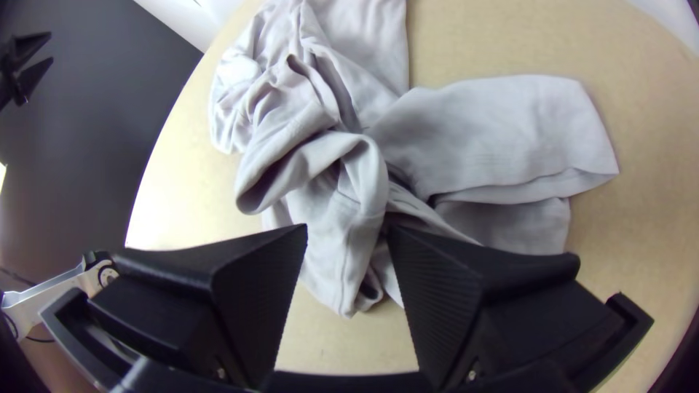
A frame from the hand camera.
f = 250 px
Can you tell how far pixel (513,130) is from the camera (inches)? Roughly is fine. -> 5
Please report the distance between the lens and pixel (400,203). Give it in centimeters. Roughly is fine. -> 12
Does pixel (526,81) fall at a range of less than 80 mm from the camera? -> nope
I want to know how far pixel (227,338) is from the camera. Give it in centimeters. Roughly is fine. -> 4
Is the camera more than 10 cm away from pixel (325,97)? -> yep
